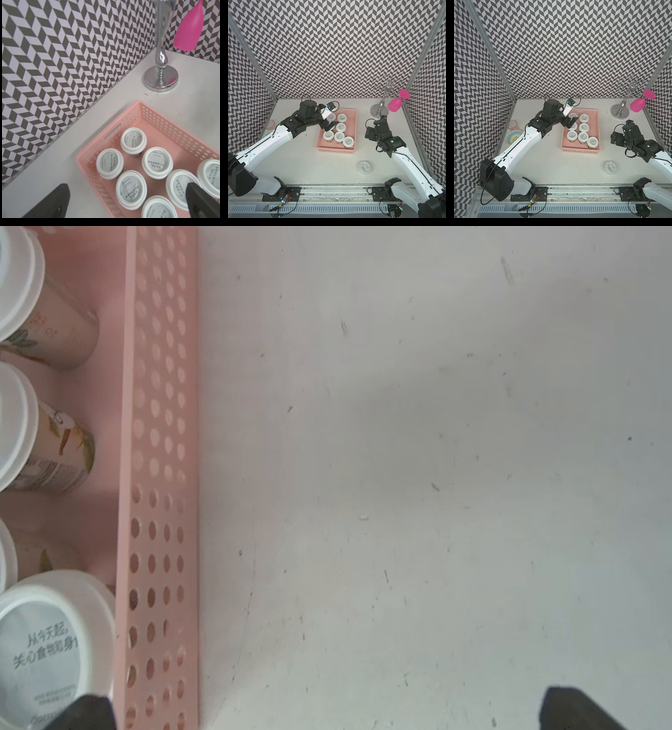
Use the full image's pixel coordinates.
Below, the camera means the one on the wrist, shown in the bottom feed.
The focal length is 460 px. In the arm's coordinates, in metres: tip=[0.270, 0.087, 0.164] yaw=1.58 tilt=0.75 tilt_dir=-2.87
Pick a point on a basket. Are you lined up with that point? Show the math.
Basket: pixel (160, 413)
Where the gripper would land if lowered vertically: (366, 626)
Offset right in the image ≈ -0.102 m
Offset up in the image ≈ 0.101 m
Image right, in the arm's axes = (cos(yaw), sin(yaw)) = (cos(1.58), sin(1.58)) = (-0.009, 1.000)
Image up, in the arm's axes = (-sin(yaw), cos(yaw)) = (-1.000, -0.009)
Move = offset right × image right + offset up × image up = -0.102 × (-0.009, 1.000) + 0.101 × (-1.000, -0.009) = (-0.100, -0.103) m
Goal = tip + move = (0.270, 0.087) + (-0.100, -0.103) = (0.170, -0.016) m
Distance to move = √((-0.100)² + (-0.103)²) = 0.144 m
Lined up (within 0.02 m)? 0.144 ≥ 0.02, so no
